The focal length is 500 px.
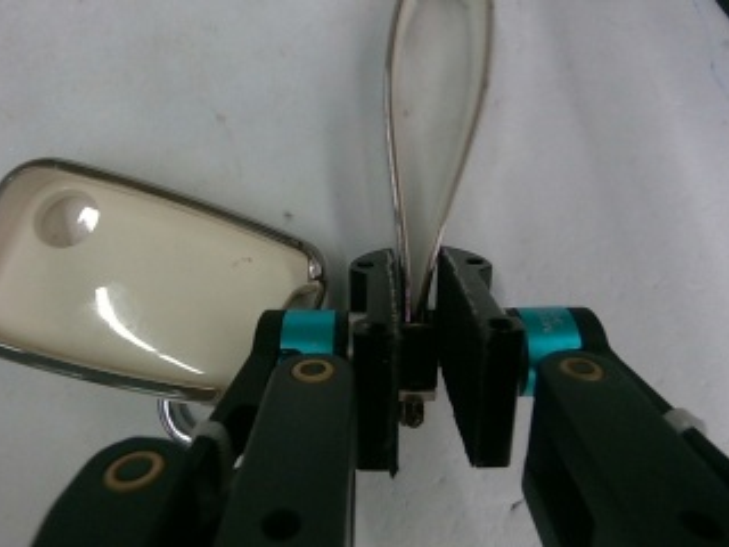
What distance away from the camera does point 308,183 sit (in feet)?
0.363

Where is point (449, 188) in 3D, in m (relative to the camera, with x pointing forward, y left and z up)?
(0.110, -0.019, 0.019)

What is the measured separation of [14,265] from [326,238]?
68 mm

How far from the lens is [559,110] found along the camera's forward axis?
0.364 feet

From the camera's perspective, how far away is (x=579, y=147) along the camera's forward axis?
111mm

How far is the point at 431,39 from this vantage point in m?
0.111

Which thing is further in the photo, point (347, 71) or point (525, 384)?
point (347, 71)

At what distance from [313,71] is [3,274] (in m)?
0.080

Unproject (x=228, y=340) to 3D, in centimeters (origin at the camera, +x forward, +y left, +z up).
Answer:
(10.9, 3.0, -1.5)

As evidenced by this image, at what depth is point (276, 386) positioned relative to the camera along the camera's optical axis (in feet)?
0.212

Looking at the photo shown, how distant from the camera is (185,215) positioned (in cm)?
11.0

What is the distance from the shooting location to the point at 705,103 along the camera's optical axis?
0.111m

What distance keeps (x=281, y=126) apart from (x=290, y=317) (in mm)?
51

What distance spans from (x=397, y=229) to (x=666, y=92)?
0.224 ft

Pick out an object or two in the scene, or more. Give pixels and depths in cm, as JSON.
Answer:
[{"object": "key fob", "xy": [126, 286], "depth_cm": 11.0}]

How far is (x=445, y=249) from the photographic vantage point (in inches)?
3.88

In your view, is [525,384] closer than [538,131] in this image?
Yes
